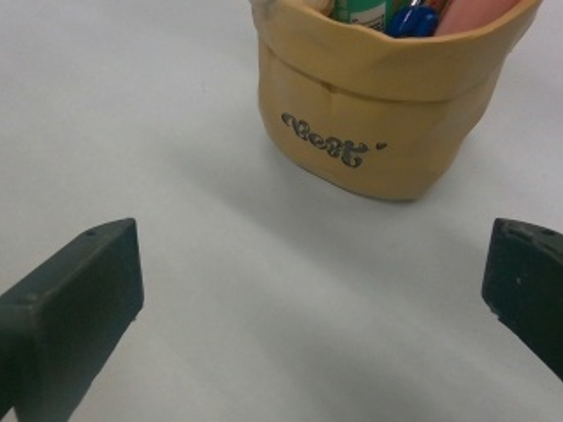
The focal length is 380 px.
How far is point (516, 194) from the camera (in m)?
0.143
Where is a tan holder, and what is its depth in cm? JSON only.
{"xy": [373, 101], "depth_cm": 10.2}
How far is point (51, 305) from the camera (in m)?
0.061
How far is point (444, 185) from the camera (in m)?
0.150
